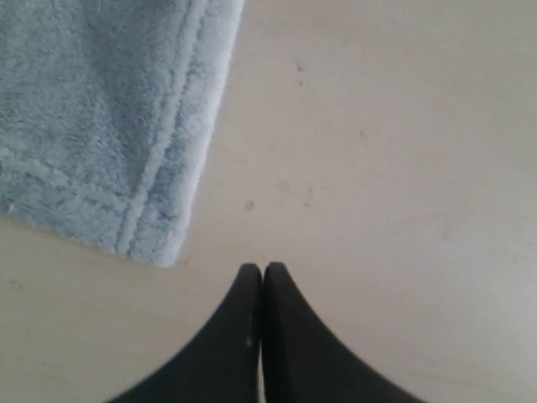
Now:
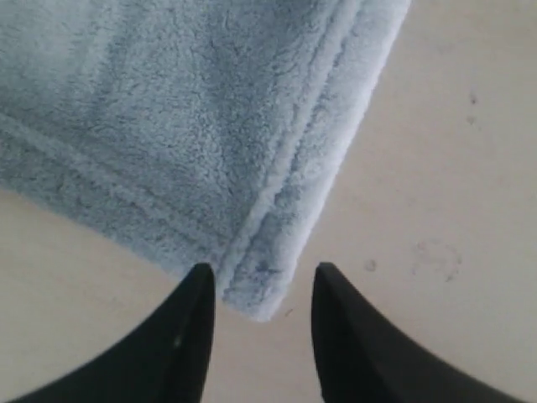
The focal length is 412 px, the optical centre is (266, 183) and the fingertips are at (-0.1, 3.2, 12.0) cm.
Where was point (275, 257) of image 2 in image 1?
[172, 204]
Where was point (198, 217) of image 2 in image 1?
[96, 180]
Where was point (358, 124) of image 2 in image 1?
[223, 87]
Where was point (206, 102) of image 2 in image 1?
[91, 75]
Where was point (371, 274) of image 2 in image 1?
[250, 212]
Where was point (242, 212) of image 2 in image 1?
[137, 170]
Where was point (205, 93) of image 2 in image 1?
[88, 67]
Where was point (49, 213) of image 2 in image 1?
out of view
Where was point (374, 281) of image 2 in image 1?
[253, 217]
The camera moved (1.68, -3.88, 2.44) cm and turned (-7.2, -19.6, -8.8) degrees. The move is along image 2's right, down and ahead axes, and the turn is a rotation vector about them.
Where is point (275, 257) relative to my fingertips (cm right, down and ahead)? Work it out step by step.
Same point in image 1: (172, 204)
Lens distortion: small
Without the rotation = (172, 204) rotated by (7.2, 19.6, 8.8) degrees = (316, 148)
Shift in y = 148 - 257 = -109 px
Pixels from centre = 148 - 183 = -35 px
Depth = (focal length * move down - pixels from centre * move ahead) / shift = (412 * (-3.88) - (-35) * 2.44) / (-109) = (-1598.56 - (-85.4)) / (-109) = -1513.16 / (-109) = 13.9 cm
Right of the camera = (x - centre x) * depth / focal length = (275 - 266) * 13.9 / 412 = 0.3 cm
Down from the camera = (y - centre y) * depth / focal length = (257 - 183) * 13.9 / 412 = 2.5 cm
Offset = (right, down, depth) - fingertips = (0.3, 2.5, 13.9) - (-0.1, 3.2, 12.0) = (0.4, -0.7, 1.9) cm
Between the fingers? no
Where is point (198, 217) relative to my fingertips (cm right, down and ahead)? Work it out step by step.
Same point in image 1: (96, 180)
Lens distortion: small
Without the rotation = (96, 180) rotated by (7.2, 19.6, 8.8) degrees = (250, 116)
Shift in y = 116 - 217 = -101 px
Pixels from centre = 116 - 183 = -67 px
Depth = (focal length * move down - pixels from centre * move ahead) / shift = (412 * (-3.88) - (-67) * 2.44) / (-101) = (-1598.56 - (-163.48)) / (-101) = -1435.08 / (-101) = 14.2 cm
Right of the camera = (x - centre x) * depth / focal length = (198 - 266) * 14.2 / 412 = -2.3 cm
Down from the camera = (y - centre y) * depth / focal length = (217 - 183) * 14.2 / 412 = 1.2 cm
Offset = (right, down, depth) - fingertips = (-2.3, 1.2, 14.2) - (-0.1, 3.2, 12.0) = (-2.2, -2.0, 2.2) cm
Between the fingers? no
